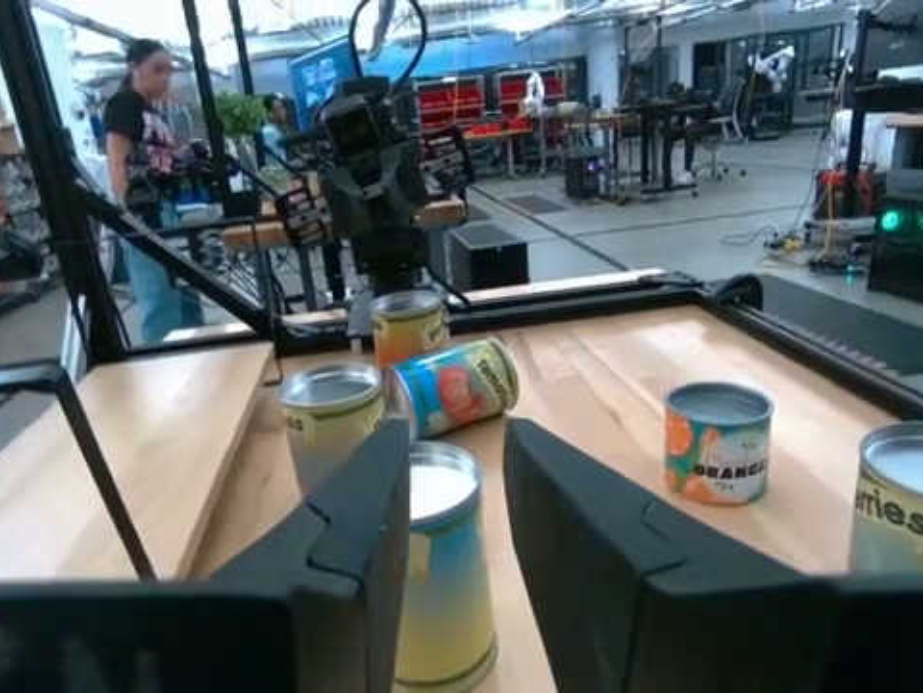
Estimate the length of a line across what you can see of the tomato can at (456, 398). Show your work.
Physical size: about 6.3 cm
Edges: (441, 351), (465, 424)
Size in the image = sqrt((465 - 441)^2 + (424 - 351)^2) = 77 px
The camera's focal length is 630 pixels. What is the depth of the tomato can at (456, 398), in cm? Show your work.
Depth = focal length * physical size / size in the image = 630 * 6.3 / 77 = 51.5 cm
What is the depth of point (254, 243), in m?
1.746
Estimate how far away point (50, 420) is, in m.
0.539
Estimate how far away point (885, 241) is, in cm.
273.6
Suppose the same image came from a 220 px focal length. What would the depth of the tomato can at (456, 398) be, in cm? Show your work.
Depth = focal length * physical size / size in the image = 220 * 6.3 / 77 = 18.0 cm
